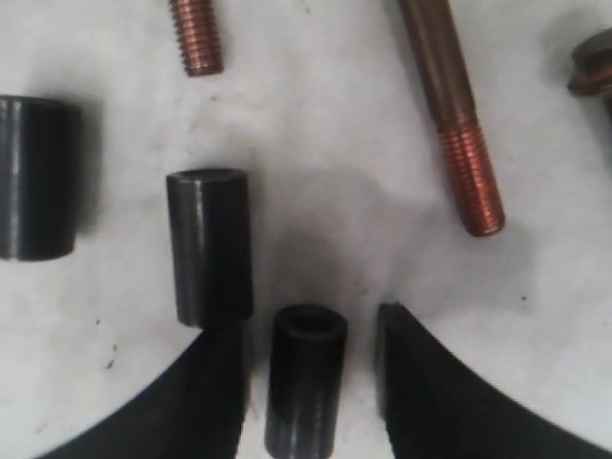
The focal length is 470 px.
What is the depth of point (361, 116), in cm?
11.5
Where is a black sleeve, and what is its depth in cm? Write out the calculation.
Location: (304, 391)
Edges: (269, 379), (339, 385)
Apparent size = sqrt((339 - 269)^2 + (385 - 379)^2) = 70 px
Physical size ≈ 1.7 cm
Distance from the camera = focal length * physical size / apparent size = 470 * 1.7 / 70 = 11.4 cm
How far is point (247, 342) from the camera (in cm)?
12.0
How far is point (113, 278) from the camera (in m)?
0.12
